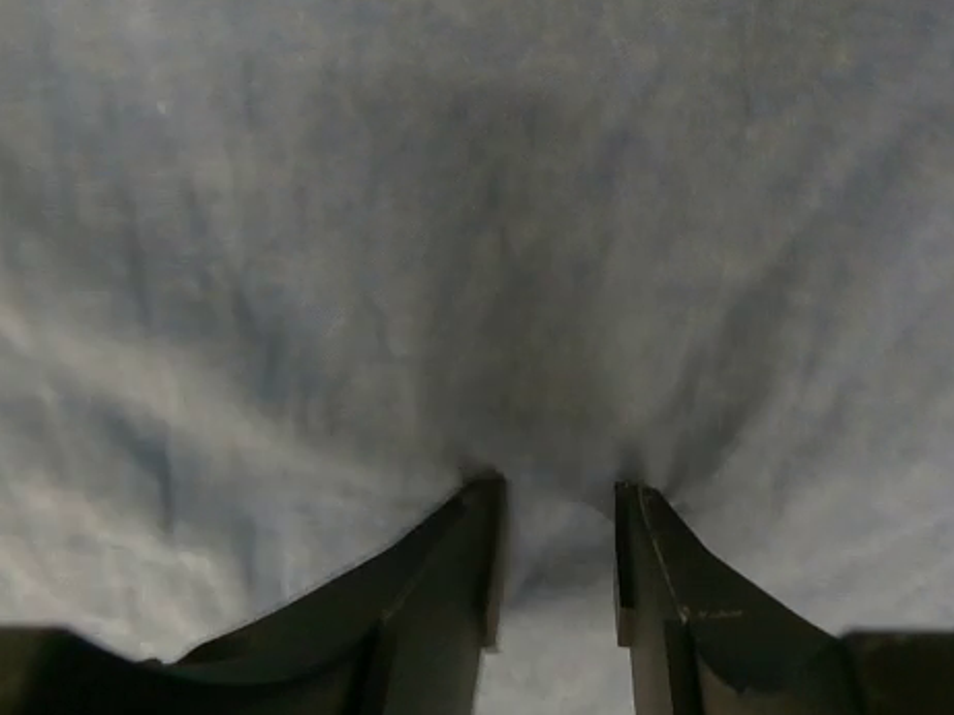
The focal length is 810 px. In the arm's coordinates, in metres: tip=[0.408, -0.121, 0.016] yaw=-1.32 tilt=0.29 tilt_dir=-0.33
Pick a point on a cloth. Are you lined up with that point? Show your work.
Cloth: at (827, 222)
Spot straight below the gripper: (553, 501)
Gap right in the picture ≈ 0.040 m
Gap up in the picture ≈ 0.055 m
Picture right, in the arm's axes = (cos(yaw), sin(yaw)) = (cos(-1.32), sin(-1.32)) = (0.248, -0.969)
Picture up, in the arm's axes = (-sin(yaw), cos(yaw)) = (0.969, 0.248)
Move = gap right * picture right + gap up * picture up = 0.040 * (0.248, -0.969) + 0.055 * (0.969, 0.248) = (0.063, -0.025) m
Target = tip + move = (0.408, -0.121) + (0.063, -0.025) = (0.471, -0.146) m
Distance to move = sqrt(0.063^2 + (-0.025)^2) = 0.068 m
Lined up (within 0.02 m)? 0.068 >= 0.02, so no
